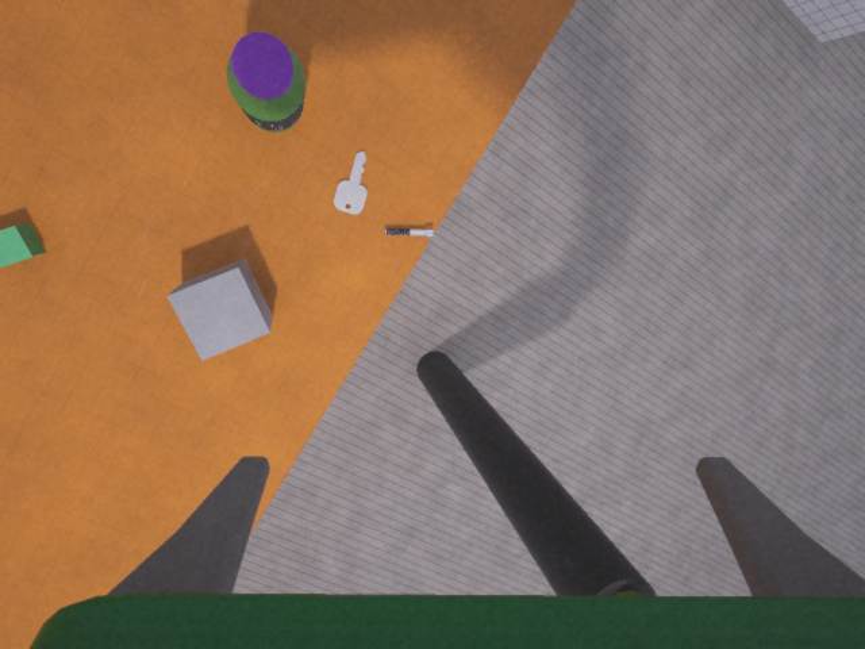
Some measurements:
The distance from the fingertips to the key near (352, 188) is 32.5 centimetres.
The distance from the fingertips to the bottle near (266, 81) is 23.4 centimetres.
The distance from the fingertips to the cube near (18, 245) is 37.5 centimetres.
The distance from the fingertips to the block near (222, 308) is 28.9 centimetres.
The distance from the fingertips to the bolt near (412, 231) is 31.9 centimetres.
